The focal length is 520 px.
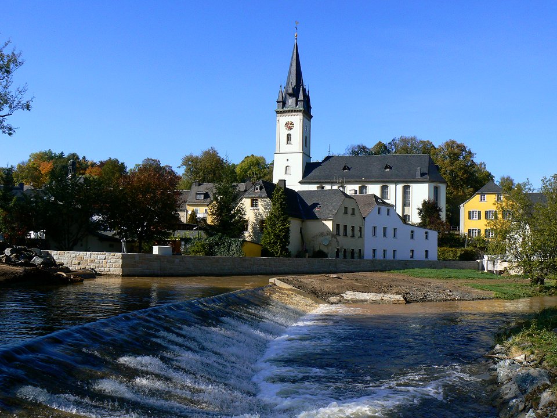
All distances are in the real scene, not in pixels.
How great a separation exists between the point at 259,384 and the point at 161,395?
104 inches

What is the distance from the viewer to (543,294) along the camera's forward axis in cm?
2858

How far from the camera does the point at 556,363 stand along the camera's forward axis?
10039 millimetres

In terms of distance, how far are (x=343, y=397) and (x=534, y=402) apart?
10.4 feet

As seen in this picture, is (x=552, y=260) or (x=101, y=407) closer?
(x=101, y=407)

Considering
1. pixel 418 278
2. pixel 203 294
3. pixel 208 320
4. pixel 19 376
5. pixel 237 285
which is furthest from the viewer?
pixel 418 278

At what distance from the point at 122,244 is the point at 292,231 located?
57.0 ft

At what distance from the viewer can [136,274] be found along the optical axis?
27734mm

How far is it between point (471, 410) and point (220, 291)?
1327cm

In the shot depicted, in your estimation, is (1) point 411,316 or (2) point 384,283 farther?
(2) point 384,283

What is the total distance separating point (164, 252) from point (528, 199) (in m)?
22.3

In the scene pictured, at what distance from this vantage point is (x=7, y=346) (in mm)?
8031

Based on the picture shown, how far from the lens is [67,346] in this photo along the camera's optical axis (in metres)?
8.69

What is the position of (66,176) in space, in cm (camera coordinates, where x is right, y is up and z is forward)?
(-1524, 236, 3728)

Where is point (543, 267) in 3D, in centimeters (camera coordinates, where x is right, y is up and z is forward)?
(1488, -327, 2908)

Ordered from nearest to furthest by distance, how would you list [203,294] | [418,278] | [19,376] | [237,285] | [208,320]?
[19,376], [208,320], [203,294], [237,285], [418,278]

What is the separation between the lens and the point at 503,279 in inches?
1527

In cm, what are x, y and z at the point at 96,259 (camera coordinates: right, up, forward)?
(-977, -272, 2777)

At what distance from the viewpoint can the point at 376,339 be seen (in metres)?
14.6

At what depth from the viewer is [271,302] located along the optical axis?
1961 cm

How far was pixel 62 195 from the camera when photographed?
35344 millimetres

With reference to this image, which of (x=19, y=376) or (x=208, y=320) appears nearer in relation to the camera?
(x=19, y=376)

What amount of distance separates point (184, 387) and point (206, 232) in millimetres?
39771
